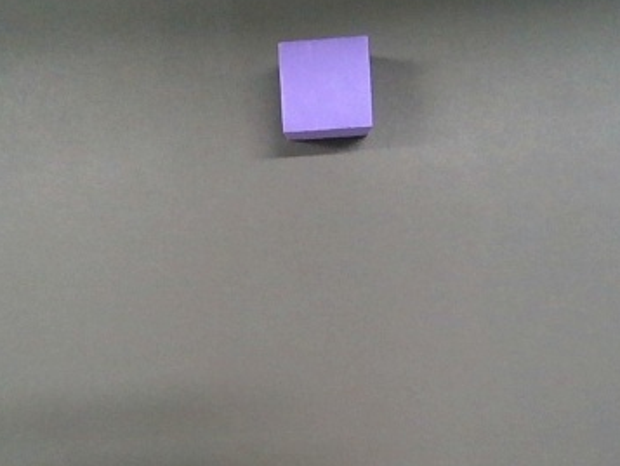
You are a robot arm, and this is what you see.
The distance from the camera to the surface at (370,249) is 52.7 cm.
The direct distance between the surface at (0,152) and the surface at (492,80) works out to 38.4 cm.
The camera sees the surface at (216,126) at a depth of 52.7 cm.
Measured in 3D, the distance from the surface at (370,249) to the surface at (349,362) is 9.1 cm.
